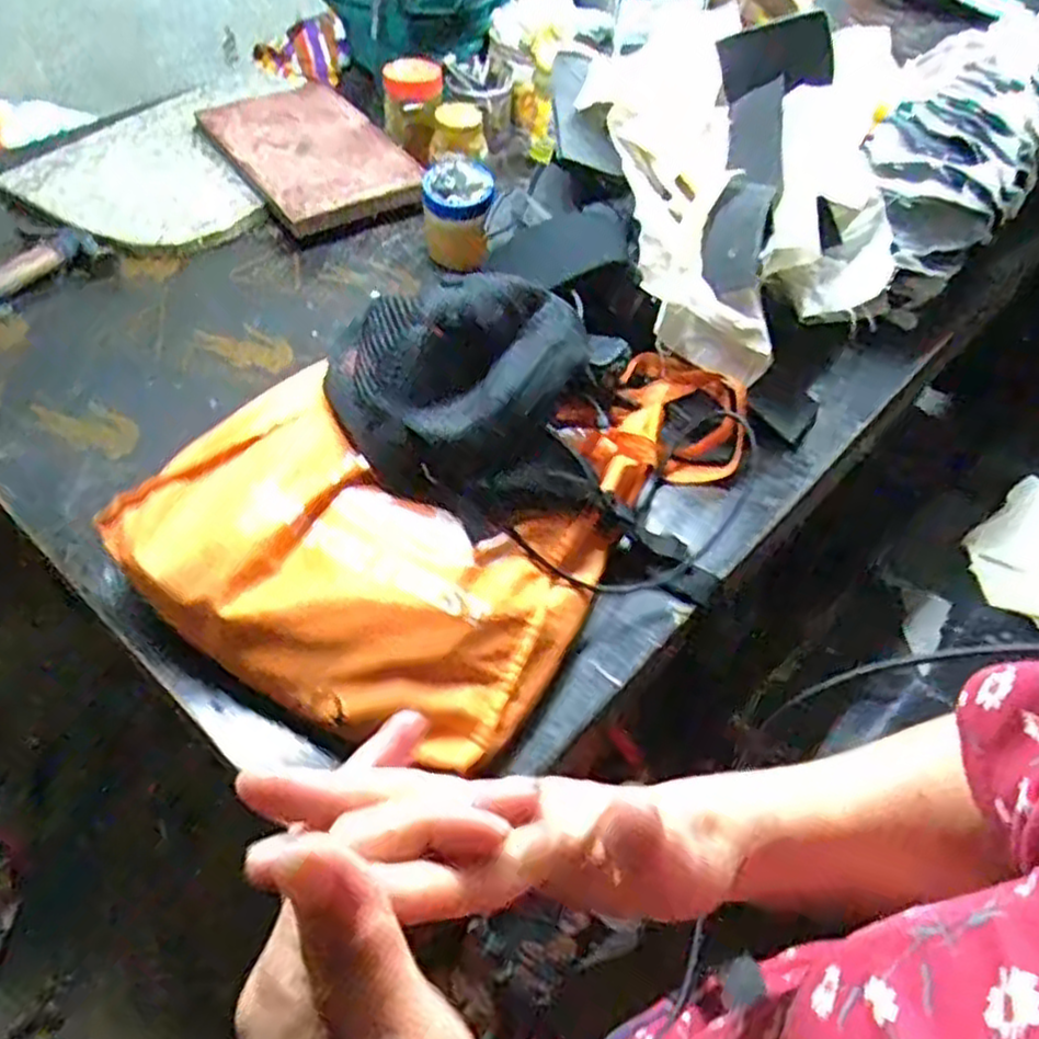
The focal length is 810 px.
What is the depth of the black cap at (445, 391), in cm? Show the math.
Edge pixels: (326, 374), (585, 374)
True size ~ 19.0 cm
Size in the image = 585 - 326 = 259 px
Depth = focal length * true size / size in the image = 810 * 19.0 / 259 = 59.4 cm
